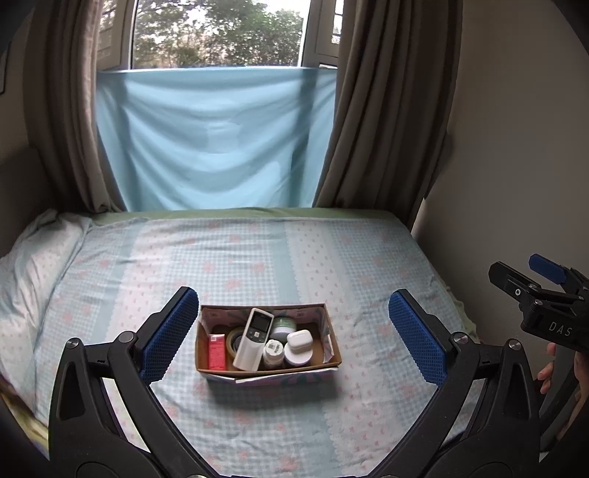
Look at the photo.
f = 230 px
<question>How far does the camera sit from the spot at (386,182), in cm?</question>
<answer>106.0 cm.</answer>
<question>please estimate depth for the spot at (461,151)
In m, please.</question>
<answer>0.834 m.</answer>
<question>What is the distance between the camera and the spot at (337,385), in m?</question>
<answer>0.459 m.</answer>
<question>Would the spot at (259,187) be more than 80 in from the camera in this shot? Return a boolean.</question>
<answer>False</answer>
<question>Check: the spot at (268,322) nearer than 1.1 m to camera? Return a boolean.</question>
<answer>True</answer>
